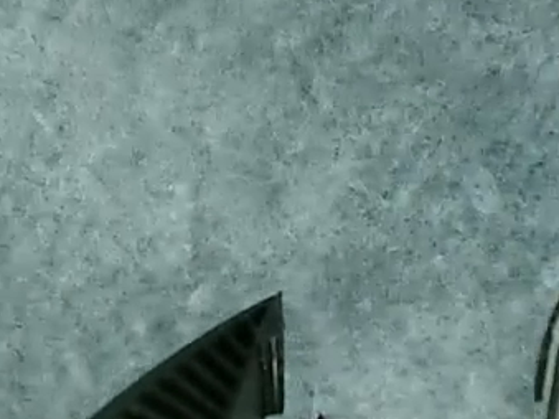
closest to cam between the surface at (x=172, y=367) and the surface at (x=61, y=86)?
surface at (x=172, y=367)
Is the surface at (x=63, y=299) farther from the camera than the surface at (x=495, y=289), or is it the other way around?
surface at (x=63, y=299)
What's the camera's distance to the surface at (x=228, y=38) in inches?
7.1
